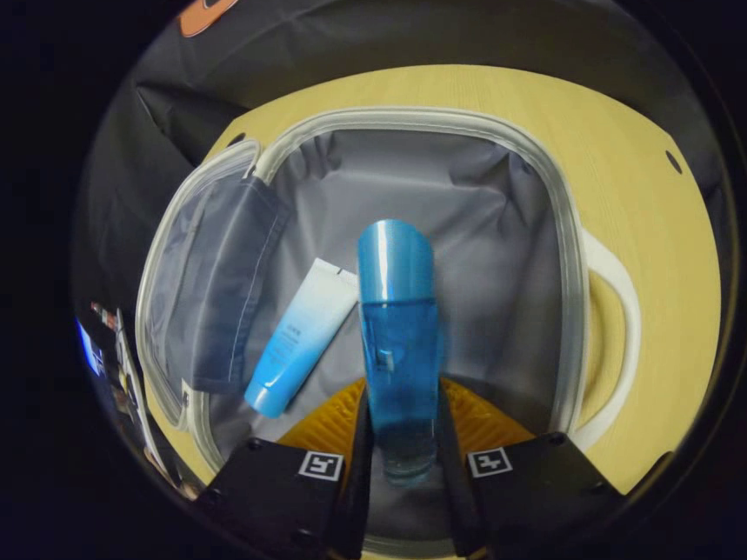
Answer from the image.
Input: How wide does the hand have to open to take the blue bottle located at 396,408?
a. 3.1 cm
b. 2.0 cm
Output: a
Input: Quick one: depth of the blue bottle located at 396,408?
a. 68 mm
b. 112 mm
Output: b
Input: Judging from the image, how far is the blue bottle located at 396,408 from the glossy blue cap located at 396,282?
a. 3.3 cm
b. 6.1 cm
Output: b
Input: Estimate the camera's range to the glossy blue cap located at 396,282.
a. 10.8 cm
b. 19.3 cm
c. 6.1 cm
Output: a
